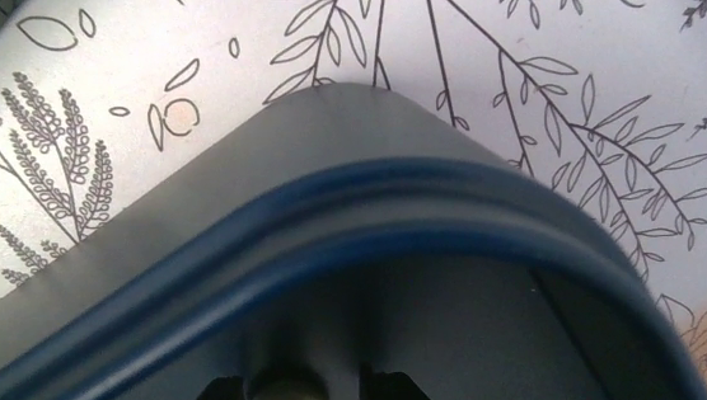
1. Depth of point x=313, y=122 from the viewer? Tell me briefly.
7.9 cm or so.
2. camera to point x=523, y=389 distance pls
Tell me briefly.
That's 10.8 cm.
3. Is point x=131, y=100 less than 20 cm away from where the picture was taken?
Yes
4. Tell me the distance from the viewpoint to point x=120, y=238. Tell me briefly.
Depth: 8.2 cm.
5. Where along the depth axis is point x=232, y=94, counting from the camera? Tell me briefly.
About 8.6 cm from the camera.
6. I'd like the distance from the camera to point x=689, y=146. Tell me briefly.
That's 9.8 cm.
